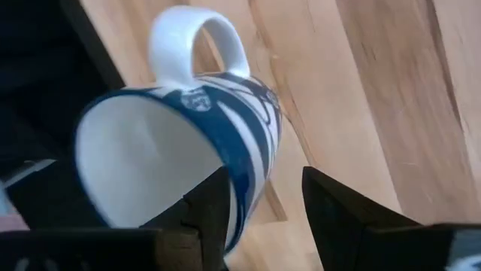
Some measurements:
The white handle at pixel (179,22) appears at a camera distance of 85 millimeters.
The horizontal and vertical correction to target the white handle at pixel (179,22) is 33 millimeters left and 63 millimeters up.
